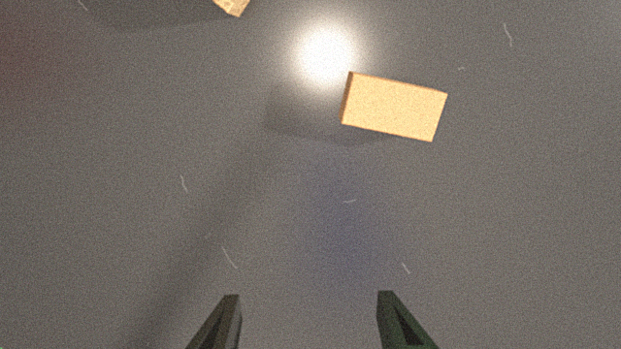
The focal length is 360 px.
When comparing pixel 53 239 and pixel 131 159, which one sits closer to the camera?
pixel 131 159

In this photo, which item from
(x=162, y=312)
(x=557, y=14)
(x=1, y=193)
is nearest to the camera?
(x=557, y=14)

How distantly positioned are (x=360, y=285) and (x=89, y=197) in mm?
264

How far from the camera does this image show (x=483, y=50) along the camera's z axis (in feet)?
0.905

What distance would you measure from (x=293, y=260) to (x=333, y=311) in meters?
0.074

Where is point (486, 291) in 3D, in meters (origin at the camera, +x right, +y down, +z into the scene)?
(0.177, 0.117, 0.356)

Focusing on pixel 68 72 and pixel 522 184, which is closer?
pixel 68 72

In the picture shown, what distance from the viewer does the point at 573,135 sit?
0.300 metres

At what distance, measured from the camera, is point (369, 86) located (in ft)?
0.836

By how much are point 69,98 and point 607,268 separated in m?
0.513

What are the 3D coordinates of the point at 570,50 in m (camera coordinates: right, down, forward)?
(0.202, -0.096, 0.276)

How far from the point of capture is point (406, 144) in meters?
0.302

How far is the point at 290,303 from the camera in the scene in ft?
1.179

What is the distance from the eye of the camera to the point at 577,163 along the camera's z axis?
0.309 meters

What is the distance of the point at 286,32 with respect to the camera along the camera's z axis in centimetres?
27.0

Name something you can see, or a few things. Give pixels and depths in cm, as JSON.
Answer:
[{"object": "box", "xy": [390, 106], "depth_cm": 26.0}]

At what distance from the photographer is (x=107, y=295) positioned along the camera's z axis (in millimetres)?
353

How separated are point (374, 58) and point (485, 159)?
13.2cm
